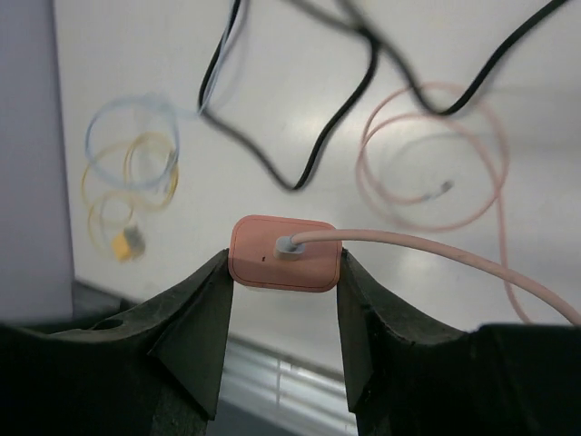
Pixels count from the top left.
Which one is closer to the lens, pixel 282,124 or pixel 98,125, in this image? Pixel 282,124
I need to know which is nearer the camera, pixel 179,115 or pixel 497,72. Pixel 497,72
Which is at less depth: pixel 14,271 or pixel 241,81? Pixel 241,81
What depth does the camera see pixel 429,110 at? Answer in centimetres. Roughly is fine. Roughly 33 centimeters
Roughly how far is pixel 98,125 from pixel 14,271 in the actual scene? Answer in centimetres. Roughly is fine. Roughly 30 centimeters
